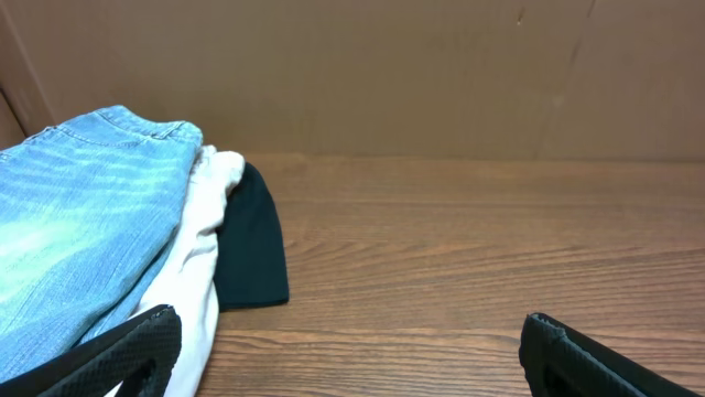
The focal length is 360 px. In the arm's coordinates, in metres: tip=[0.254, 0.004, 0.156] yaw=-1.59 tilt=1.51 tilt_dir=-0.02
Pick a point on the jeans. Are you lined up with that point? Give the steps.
Jeans: at (76, 210)
Going straight down, the gripper lands: below the image
Offset right in the image ~ -0.256 m
Offset up in the image ~ 0.216 m
Image right, in the arm's axes = (cos(yaw), sin(yaw)) = (cos(-1.59), sin(-1.59)) = (-0.019, -1.000)
Image up, in the arm's axes = (-sin(yaw), cos(yaw)) = (1.000, -0.019)
Move = offset right * image right + offset up * image up = -0.256 * (-0.019, -1.000) + 0.216 * (1.000, -0.019) = (0.221, 0.252) m
Goal = tip + move = (0.254, 0.004) + (0.221, 0.252) = (0.475, 0.256) m
Distance to move = sqrt(0.221**2 + 0.252**2) = 0.335 m
Lined up (within 0.02 m)? 0.335 >= 0.02, so no
